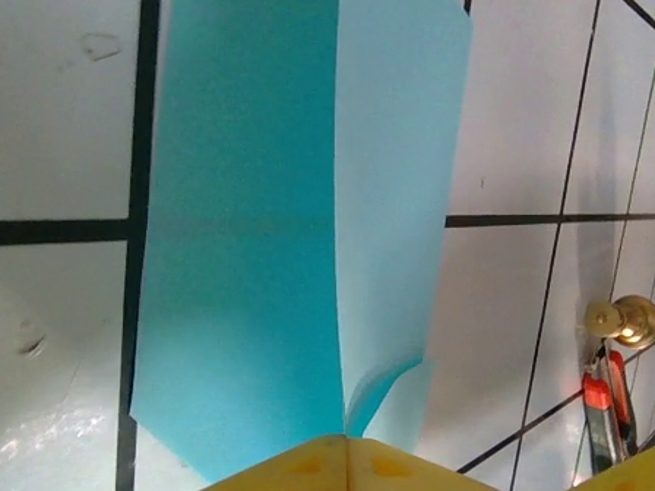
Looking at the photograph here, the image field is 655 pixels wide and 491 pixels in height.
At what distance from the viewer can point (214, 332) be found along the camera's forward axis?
12.1 cm

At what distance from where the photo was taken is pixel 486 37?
178mm

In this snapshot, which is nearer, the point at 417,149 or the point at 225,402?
the point at 225,402

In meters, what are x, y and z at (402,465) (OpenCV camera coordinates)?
(0.010, 0.030, 0.079)

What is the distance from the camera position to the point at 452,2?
16.1 cm

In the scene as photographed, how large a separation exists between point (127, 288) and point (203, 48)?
4.6cm

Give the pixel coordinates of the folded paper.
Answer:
[253,193]

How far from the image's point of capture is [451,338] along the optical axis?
19.8cm

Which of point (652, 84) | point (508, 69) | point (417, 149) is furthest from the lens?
point (652, 84)

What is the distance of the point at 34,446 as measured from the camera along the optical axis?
9.7 cm

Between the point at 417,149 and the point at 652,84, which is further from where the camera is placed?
the point at 652,84

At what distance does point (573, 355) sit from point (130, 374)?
257 millimetres

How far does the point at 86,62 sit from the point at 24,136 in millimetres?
16

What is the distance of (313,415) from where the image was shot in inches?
5.91

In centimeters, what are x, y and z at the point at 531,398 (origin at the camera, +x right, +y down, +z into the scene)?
(9.5, 7.1, 26.7)

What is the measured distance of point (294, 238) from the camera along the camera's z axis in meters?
0.133

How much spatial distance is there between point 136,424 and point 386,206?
0.267 feet

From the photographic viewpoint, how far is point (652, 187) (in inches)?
13.98
